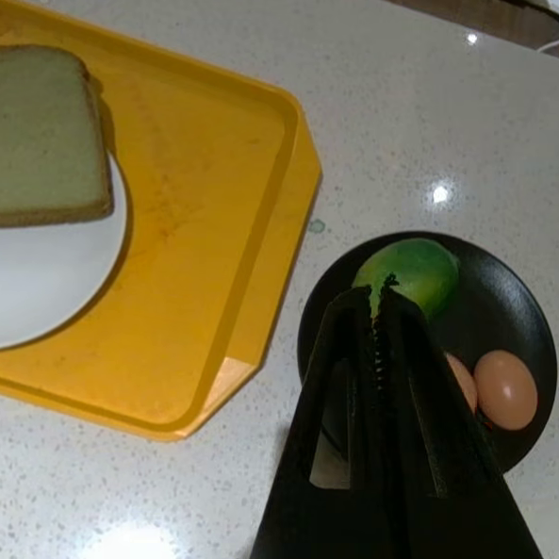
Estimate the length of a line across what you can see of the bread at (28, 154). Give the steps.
Real span ≈ 13.5 cm
Edges: (21, 45), (34, 224)
Span in pixels = √((34 - 21)² + (224 - 45)²) = 179 px
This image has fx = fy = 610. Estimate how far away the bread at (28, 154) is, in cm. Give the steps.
Depth = focal length · real span / span in pixels = 610 · 13.5 / 179 = 46.0 cm
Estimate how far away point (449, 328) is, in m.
0.48
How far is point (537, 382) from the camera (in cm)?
46.9
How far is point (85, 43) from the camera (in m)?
0.50
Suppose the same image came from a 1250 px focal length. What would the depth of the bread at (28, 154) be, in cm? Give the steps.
Depth = focal length · real span / span in pixels = 1250 · 13.5 / 179 = 94.3 cm
